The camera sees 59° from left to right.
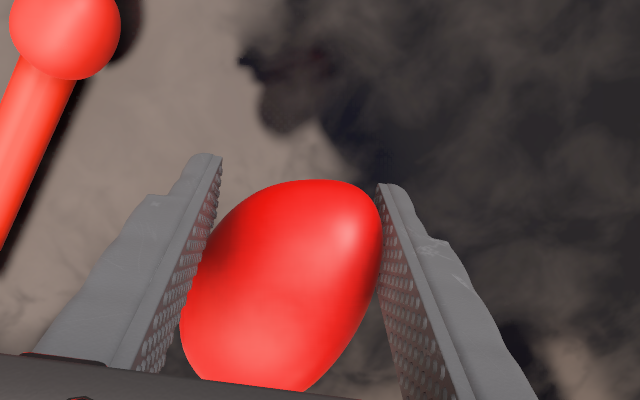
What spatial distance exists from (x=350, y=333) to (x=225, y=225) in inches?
2.04

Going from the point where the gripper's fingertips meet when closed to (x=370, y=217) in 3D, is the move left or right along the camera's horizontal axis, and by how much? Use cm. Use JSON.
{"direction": "right", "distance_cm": 2.4}

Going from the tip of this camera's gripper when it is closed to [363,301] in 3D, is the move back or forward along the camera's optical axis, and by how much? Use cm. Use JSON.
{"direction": "back", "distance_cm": 3.8}

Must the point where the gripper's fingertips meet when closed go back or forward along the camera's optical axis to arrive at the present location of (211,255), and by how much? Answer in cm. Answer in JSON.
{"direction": "back", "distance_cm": 3.2}

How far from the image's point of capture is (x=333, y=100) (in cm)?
33.5

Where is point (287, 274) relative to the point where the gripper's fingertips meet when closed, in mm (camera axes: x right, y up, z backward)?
(-1, -22, 44)

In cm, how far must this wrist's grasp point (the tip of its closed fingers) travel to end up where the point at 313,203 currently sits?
3.8

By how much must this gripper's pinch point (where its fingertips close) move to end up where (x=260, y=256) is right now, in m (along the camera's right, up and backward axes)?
(-0.009, -0.017, 0.041)

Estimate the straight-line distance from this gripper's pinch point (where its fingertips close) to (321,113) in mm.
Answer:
140

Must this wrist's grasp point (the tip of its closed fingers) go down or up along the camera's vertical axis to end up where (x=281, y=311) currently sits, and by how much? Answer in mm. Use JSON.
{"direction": "down", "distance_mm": 33}

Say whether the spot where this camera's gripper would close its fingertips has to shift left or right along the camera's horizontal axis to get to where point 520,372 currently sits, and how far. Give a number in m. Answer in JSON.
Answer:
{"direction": "right", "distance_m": 0.048}

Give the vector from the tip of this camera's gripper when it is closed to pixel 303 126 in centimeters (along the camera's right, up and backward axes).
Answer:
(-0.1, 4.4, -13.2)

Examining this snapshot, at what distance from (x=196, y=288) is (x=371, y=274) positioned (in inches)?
2.17

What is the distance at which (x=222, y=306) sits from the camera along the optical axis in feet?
0.555

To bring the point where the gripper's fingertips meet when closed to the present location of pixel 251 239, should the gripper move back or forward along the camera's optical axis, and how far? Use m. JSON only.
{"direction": "back", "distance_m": 0.038}

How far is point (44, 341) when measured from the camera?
0.093 meters

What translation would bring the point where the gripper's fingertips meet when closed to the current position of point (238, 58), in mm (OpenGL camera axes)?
(-38, 81, -116)

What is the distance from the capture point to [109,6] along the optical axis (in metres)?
0.281

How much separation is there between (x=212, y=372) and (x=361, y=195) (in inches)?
2.85

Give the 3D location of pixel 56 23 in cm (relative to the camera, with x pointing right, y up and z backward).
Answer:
(-12.5, 8.4, -26.7)
